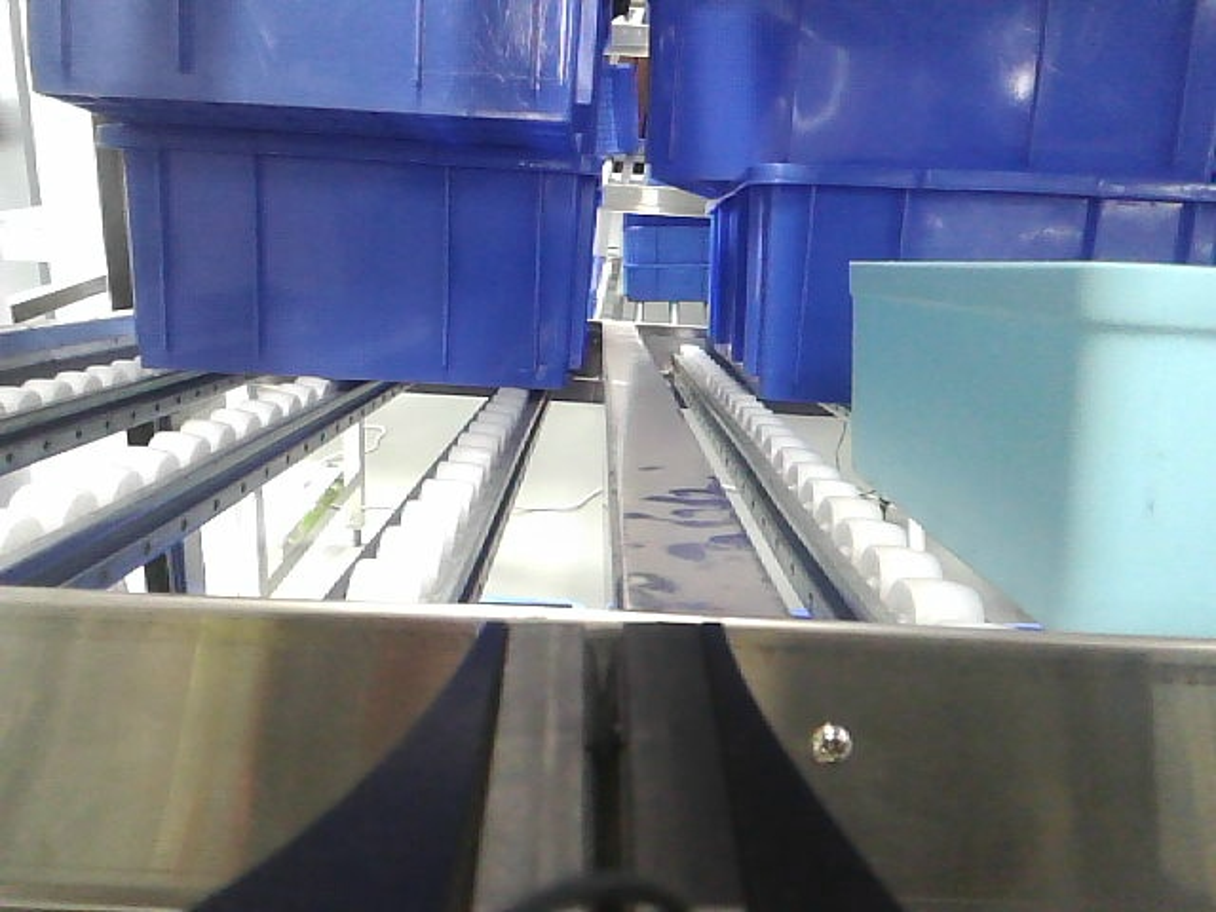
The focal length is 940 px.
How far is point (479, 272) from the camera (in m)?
0.68
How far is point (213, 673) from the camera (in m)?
0.20
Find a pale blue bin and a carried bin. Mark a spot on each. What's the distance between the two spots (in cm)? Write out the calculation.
Pale blue bin: at (1036, 398), depth: about 27.6 cm
Carried bin: at (348, 257), depth: about 66.9 cm
Gap across the image: about 31.6 cm
Depth gap = 66.9 - 27.6 = 39.3 cm
Total distance = sqrt(gap across the image^2 + depth gap^2) = sqrt(31.6^2 + 39.3^2) = 50.4 cm
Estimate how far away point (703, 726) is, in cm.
9.2
